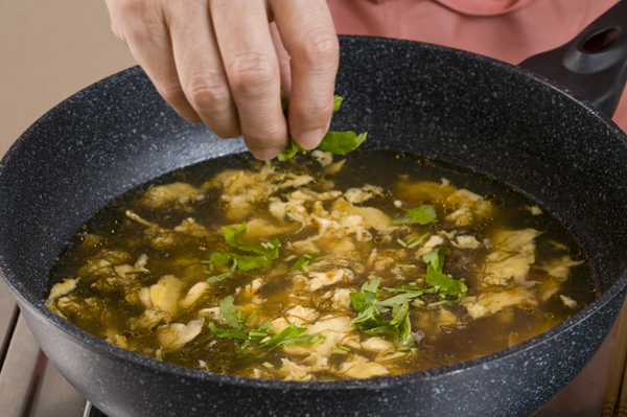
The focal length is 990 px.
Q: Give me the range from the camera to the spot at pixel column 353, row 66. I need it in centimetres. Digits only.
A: 53.6
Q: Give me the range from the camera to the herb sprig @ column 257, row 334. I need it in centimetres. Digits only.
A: 40.2
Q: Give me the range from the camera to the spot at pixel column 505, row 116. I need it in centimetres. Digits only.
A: 51.2
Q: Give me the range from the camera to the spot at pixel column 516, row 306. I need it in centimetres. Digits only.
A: 42.3
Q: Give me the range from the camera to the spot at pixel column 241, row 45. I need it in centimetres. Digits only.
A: 33.8
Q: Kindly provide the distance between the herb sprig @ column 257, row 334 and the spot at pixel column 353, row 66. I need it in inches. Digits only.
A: 7.5
